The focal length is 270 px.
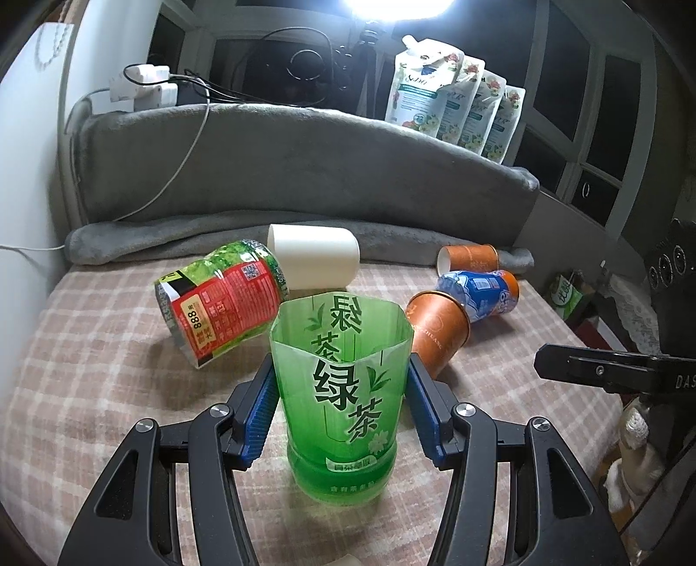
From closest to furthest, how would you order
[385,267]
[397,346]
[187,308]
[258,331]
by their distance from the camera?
[397,346] → [187,308] → [258,331] → [385,267]

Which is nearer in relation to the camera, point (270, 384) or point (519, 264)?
point (270, 384)

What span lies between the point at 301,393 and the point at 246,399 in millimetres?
20

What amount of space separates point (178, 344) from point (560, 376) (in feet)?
0.93

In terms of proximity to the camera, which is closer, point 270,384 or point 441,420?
point 441,420

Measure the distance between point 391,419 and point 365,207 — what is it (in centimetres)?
33.4

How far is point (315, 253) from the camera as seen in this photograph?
27.2 centimetres

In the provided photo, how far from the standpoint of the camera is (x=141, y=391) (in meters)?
0.16

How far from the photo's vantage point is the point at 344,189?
0.36 m

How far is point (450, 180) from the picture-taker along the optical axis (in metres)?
0.38

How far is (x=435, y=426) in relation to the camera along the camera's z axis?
2.83 inches

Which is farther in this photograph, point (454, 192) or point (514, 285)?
point (454, 192)

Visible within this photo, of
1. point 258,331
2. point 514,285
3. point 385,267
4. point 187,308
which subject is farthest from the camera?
point 385,267

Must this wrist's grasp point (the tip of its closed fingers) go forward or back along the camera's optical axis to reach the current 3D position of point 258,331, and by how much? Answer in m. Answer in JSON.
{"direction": "forward", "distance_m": 0.079}

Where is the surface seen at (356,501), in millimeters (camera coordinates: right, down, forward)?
(7, 104, 102)

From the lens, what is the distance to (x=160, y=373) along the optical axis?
0.589ft

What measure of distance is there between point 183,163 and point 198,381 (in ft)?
0.89

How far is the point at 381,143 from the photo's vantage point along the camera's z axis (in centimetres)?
33.0

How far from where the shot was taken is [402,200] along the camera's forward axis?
0.39m

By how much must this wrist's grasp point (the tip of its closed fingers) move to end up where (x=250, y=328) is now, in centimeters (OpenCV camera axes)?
(-7.2, -0.5, 6.8)

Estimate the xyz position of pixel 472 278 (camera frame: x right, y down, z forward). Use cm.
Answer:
(14.9, -1.3, 28.4)

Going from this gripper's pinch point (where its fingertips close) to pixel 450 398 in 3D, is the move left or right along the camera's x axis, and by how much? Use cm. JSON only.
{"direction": "right", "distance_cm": 3.9}

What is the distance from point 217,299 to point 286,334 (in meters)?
0.08

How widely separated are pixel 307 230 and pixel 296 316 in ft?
0.56

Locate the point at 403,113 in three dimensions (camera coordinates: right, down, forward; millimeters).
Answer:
(114, -331, 417)

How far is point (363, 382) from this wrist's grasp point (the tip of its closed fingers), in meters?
0.04

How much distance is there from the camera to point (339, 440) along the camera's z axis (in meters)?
0.09
